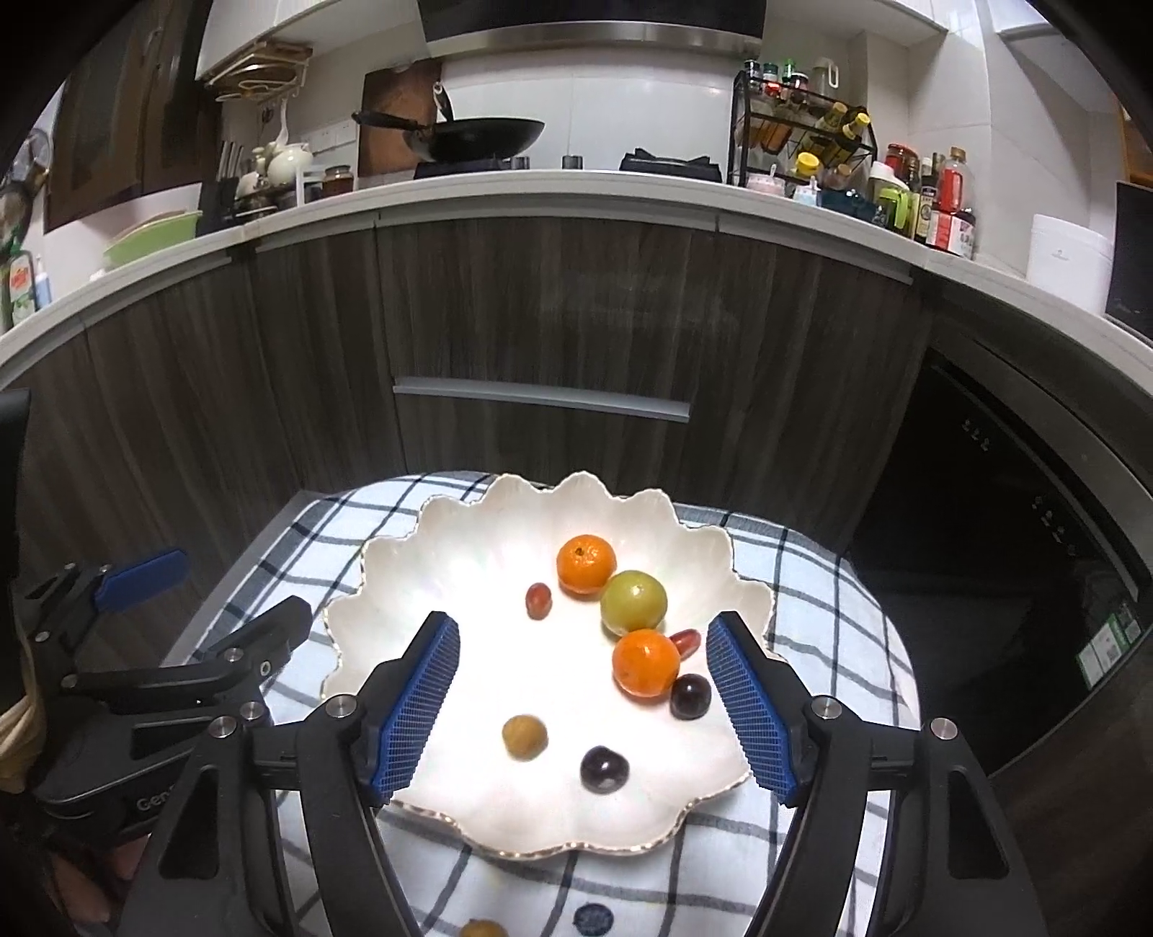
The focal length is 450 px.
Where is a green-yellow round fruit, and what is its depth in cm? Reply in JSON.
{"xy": [634, 603], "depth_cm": 29.1}
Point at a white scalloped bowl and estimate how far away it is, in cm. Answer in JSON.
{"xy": [470, 561], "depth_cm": 34.3}
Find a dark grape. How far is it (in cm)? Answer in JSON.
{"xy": [602, 769], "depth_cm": 21.5}
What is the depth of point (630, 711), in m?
0.268
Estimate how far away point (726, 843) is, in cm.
19.4
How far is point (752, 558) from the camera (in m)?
0.385
